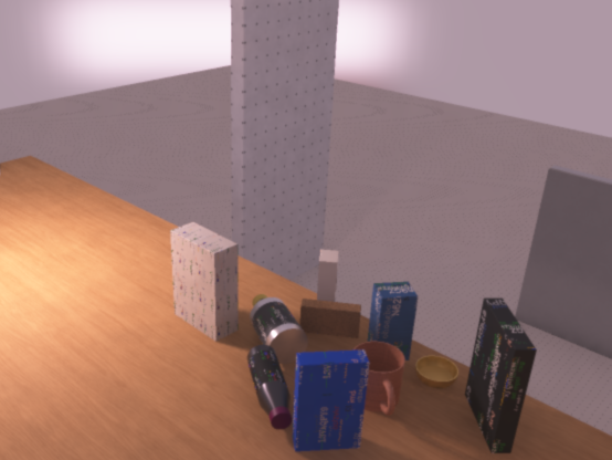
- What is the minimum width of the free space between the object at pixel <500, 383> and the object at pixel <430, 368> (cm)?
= 2.0
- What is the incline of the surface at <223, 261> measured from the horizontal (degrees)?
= 90
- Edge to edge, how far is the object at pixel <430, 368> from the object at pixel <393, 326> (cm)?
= 2.2
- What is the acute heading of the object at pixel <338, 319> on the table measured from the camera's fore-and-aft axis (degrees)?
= 85
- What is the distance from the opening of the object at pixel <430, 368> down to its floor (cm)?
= 1.6
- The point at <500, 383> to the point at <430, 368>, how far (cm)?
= 19.4
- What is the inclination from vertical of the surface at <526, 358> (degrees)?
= 0
